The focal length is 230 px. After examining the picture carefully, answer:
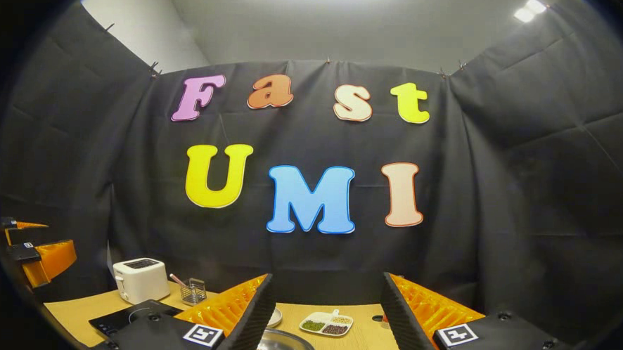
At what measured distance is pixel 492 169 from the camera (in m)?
0.720

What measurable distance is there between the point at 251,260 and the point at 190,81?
115.8cm

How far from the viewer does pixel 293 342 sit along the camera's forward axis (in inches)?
19.05

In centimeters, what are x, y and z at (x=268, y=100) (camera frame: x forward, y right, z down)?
(106.1, -21.7, -42.4)

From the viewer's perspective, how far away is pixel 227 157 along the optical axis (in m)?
0.977

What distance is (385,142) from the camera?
976 millimetres

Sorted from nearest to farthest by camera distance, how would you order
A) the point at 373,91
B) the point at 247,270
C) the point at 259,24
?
the point at 247,270, the point at 373,91, the point at 259,24

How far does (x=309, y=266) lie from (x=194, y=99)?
111.7 centimetres

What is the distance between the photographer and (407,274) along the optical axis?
0.819 metres

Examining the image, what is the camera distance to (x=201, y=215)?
90.3 centimetres

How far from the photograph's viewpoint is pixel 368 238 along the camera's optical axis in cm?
86.8

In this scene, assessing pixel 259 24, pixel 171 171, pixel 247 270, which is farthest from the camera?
pixel 259 24

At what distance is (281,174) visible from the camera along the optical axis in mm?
949

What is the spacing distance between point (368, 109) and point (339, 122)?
0.547 feet

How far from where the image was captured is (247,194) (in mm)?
929

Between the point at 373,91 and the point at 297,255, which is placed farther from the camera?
the point at 373,91

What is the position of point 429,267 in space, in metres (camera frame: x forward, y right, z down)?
(0.814, 0.509, 0.459)

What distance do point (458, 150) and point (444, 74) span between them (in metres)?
0.601

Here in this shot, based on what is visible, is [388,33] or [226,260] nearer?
[226,260]

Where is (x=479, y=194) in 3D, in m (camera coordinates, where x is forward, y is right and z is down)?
(0.755, 0.704, 0.087)

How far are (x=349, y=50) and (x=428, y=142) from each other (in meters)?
2.042

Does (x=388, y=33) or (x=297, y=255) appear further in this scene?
(x=388, y=33)

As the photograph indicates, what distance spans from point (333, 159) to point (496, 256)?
2.701 ft
